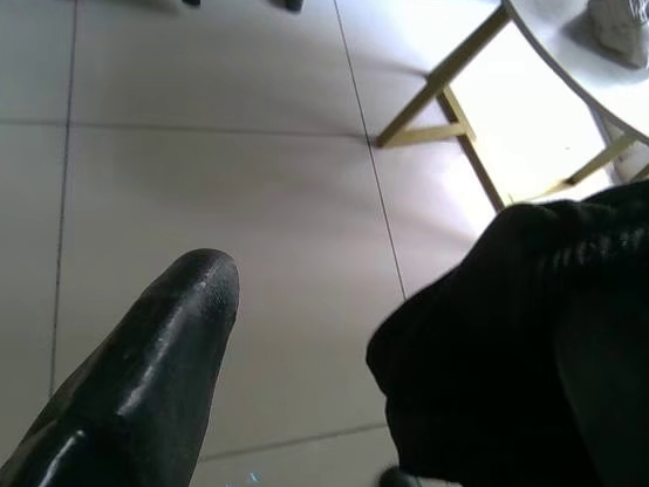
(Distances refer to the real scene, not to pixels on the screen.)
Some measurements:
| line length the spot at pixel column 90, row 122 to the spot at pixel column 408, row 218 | 61 cm |
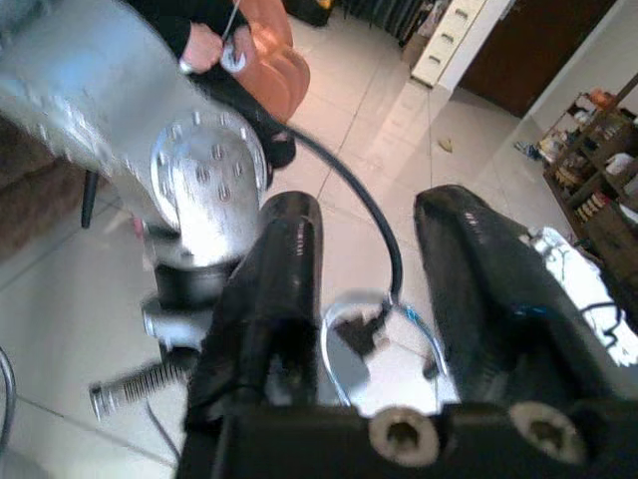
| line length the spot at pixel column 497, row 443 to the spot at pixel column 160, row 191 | 16 cm |
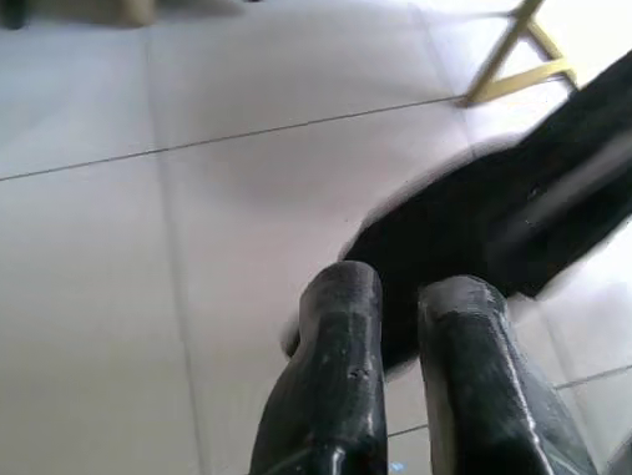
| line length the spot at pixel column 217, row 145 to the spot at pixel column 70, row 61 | 33 cm |
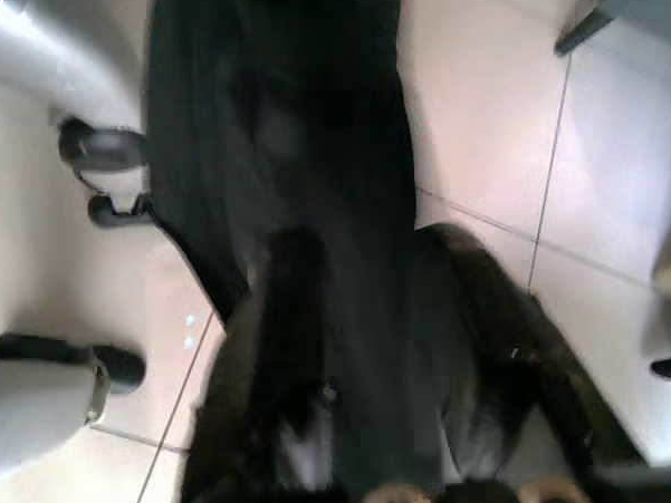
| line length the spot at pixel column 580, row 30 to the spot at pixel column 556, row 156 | 30 cm |
